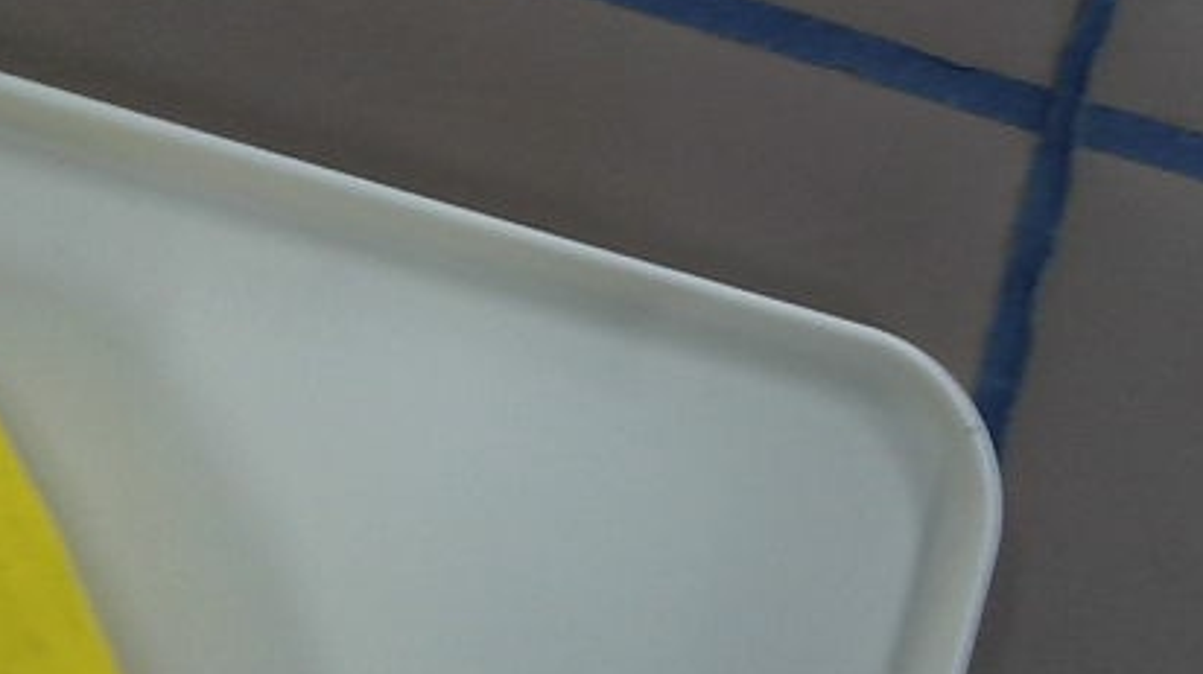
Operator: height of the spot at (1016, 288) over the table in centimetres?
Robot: 0.0
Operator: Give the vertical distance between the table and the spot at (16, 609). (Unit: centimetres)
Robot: 2.8
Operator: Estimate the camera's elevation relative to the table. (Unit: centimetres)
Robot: 26.8
